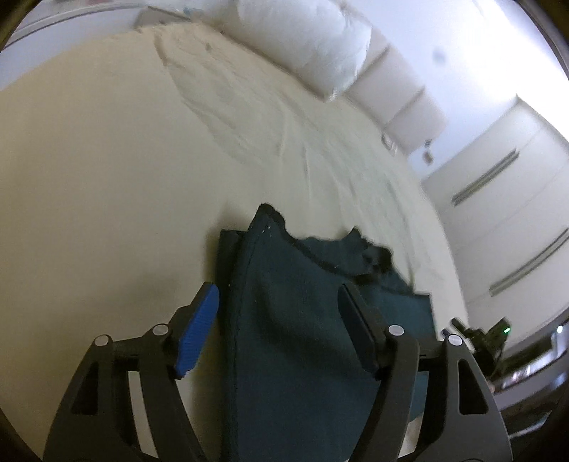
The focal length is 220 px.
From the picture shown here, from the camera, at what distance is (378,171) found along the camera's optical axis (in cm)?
69.5

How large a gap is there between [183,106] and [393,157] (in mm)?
1248

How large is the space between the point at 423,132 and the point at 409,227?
1583mm

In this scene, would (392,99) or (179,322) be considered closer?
(179,322)

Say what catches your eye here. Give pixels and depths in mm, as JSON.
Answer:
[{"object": "dark teal garment", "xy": [299, 338], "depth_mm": 158}, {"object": "bed", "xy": [107, 178], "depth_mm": 126}, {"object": "white pillow", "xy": [306, 43], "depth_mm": 611}]

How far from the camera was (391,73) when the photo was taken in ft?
3.85

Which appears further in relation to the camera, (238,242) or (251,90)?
(251,90)

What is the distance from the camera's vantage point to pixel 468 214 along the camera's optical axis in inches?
61.27

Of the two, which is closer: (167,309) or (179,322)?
(179,322)

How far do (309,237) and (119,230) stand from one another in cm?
19.0

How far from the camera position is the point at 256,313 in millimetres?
151

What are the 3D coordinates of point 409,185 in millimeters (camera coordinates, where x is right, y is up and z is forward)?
(680, 227, 993)

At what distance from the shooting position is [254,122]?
310 mm

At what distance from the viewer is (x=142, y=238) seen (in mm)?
129

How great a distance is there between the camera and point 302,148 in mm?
366

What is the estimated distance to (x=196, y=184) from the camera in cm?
18.3

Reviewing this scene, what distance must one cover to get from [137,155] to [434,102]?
2.15 meters

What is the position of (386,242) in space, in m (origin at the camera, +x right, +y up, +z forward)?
(0.210, -0.027, 0.398)
